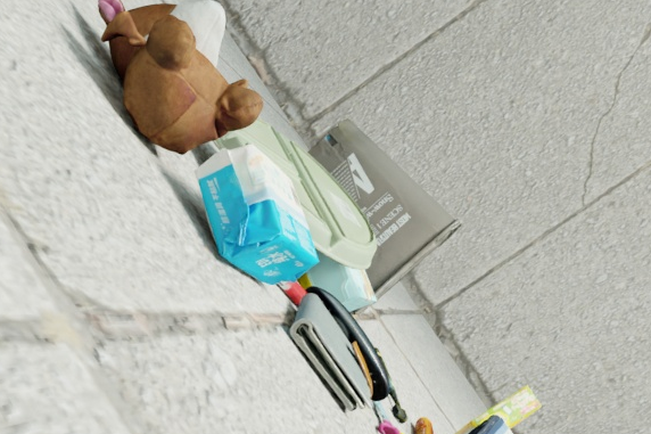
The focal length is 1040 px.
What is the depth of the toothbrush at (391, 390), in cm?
126.6
